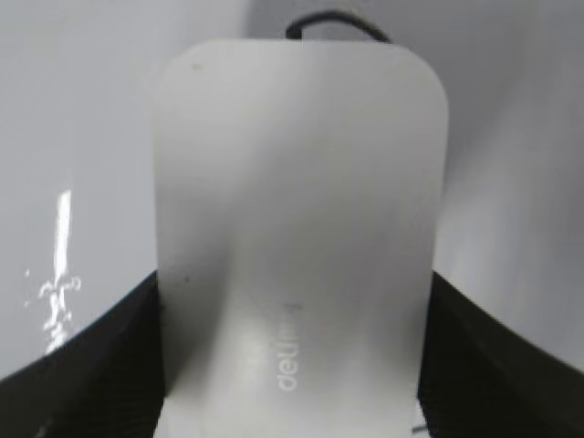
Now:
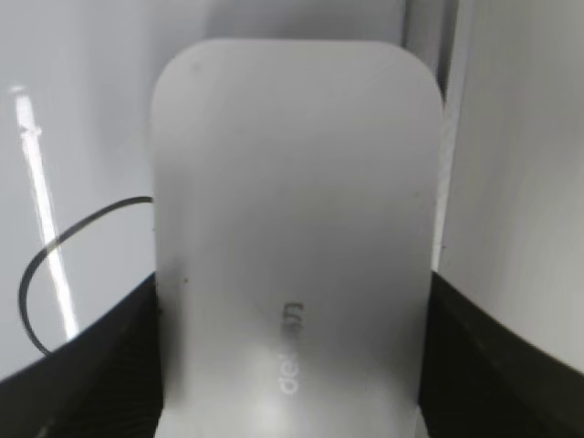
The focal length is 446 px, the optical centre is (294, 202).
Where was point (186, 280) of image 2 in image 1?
moved
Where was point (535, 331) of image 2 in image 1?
out of view
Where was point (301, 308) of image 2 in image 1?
moved
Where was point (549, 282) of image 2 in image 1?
out of view
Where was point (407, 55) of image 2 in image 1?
moved
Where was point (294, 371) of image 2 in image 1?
moved
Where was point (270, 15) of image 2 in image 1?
out of view
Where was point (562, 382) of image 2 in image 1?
on the gripper
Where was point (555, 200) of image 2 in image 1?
out of view
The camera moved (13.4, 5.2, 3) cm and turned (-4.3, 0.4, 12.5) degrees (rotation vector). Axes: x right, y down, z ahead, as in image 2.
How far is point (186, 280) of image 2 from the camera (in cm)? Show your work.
Same point in image 1: it moved, so can't triangulate
Estimated depth ≈ 9.8 cm
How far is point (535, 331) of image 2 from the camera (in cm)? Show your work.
Same point in image 1: out of view, so can't triangulate
Estimated depth ≈ 16.3 cm
